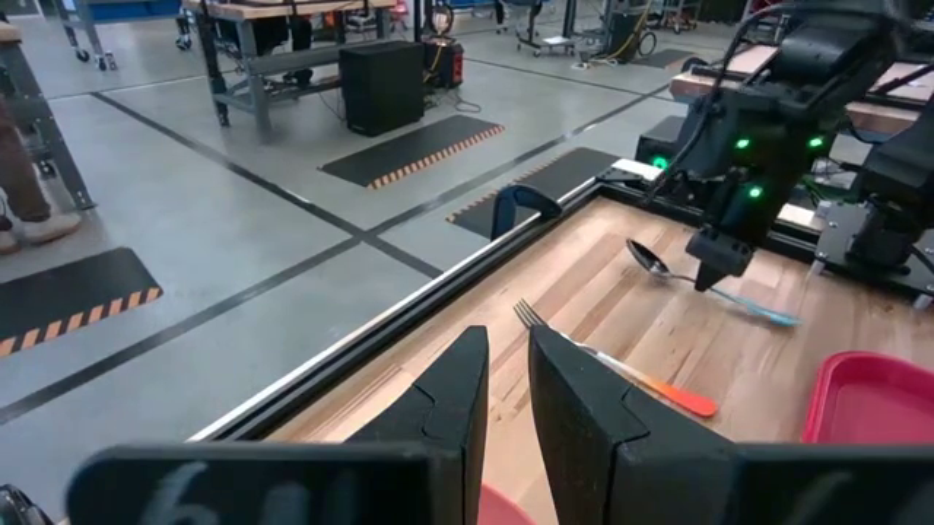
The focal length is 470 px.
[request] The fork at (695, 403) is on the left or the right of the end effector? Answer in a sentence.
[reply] Horizontally, the fork at (695, 403) is offset from the gripper to the right.
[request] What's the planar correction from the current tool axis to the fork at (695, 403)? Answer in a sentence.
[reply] The in-plane displacement from the gripper axis to the fork at (695, 403) amounts to 7.5 inches right and 8.0 inches down.
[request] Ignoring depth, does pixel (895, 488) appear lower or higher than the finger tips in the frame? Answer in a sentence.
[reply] In the frame, pixel (895, 488) appears lower than the finger tips.
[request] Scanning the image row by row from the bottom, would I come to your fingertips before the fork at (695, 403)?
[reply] No.
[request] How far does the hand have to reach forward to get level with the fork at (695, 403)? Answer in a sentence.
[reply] Along the tool axis, the fork at (695, 403) sits beyond the tool tip by 10.1 inches.
